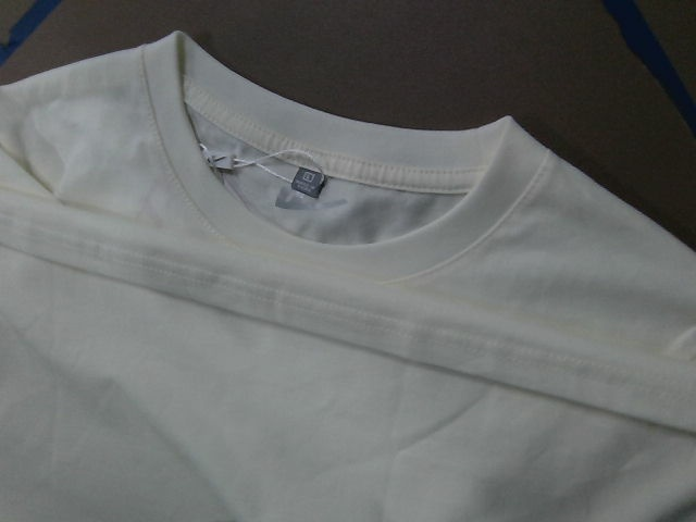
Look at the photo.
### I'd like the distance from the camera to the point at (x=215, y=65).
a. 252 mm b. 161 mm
a. 252 mm

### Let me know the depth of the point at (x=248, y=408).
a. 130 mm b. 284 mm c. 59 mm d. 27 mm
b. 284 mm

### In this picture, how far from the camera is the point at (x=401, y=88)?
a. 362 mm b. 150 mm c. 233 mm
c. 233 mm

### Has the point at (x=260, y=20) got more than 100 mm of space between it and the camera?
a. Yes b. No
a. Yes

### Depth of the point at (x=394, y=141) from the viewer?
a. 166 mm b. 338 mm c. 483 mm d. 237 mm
d. 237 mm

